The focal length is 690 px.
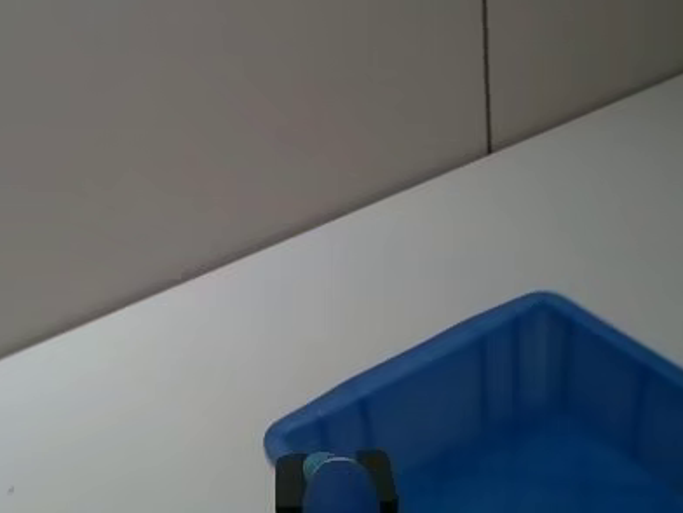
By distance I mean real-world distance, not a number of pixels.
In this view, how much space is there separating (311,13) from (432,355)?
0.315m

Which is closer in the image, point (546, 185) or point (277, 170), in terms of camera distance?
point (277, 170)

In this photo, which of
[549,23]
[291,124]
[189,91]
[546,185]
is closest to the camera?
[189,91]

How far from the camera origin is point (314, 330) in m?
0.485

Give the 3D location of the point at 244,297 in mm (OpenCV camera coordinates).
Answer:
(-75, 31, 530)

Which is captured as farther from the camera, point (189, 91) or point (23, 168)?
point (189, 91)

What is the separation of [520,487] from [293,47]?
359 mm

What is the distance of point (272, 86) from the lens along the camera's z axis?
0.542 m

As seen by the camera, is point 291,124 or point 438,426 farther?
point 291,124

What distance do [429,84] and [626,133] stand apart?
217 mm

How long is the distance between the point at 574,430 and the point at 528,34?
0.421 metres

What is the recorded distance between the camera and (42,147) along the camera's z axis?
0.464 m

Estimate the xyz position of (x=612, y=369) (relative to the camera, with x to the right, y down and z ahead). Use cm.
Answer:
(13.1, 5.4, 34.4)

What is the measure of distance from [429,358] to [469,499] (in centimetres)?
7.6

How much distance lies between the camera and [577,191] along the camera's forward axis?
2.003 feet

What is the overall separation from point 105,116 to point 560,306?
1.082 ft

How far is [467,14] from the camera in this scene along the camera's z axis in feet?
2.025

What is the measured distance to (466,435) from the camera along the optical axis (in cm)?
37.6

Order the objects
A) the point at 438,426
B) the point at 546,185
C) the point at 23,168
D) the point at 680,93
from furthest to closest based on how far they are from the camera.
the point at 680,93 → the point at 546,185 → the point at 23,168 → the point at 438,426

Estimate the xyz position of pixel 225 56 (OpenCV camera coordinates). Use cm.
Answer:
(-8.8, -15.1, 51.1)

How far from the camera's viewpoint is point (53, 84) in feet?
1.483

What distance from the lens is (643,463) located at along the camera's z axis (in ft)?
1.144

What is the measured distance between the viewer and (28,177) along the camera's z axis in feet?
1.533
